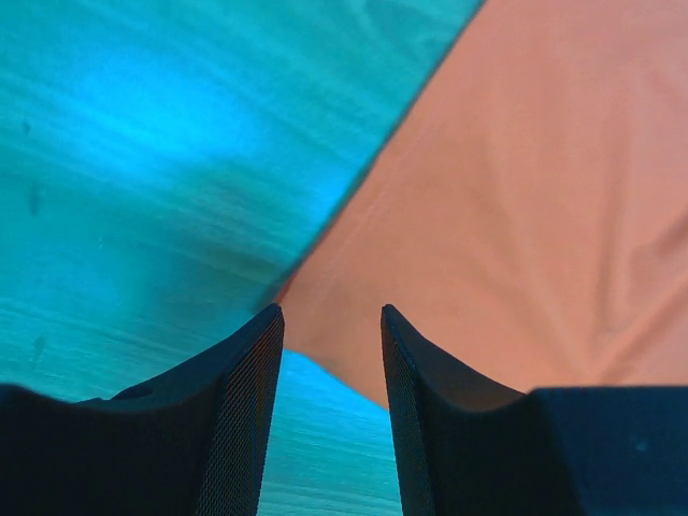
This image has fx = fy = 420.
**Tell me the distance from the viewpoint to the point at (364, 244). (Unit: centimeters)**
20.4

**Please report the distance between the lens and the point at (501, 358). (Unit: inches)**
9.7

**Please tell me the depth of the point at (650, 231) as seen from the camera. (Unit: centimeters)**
26.7

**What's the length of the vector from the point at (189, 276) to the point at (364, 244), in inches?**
3.2

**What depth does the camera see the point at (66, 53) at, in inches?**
6.0

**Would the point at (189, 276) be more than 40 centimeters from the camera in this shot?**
no

